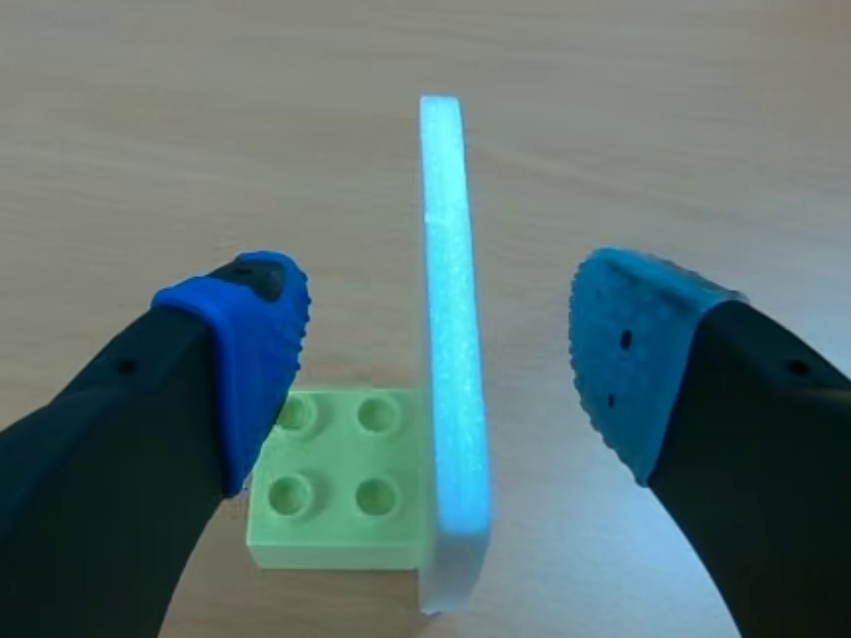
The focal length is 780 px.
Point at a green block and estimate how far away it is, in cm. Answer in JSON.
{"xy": [338, 473], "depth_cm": 14.6}
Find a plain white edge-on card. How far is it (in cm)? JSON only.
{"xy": [443, 275], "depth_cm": 9.3}
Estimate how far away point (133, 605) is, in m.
0.094
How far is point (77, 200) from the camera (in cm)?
20.9
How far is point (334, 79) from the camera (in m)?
0.239
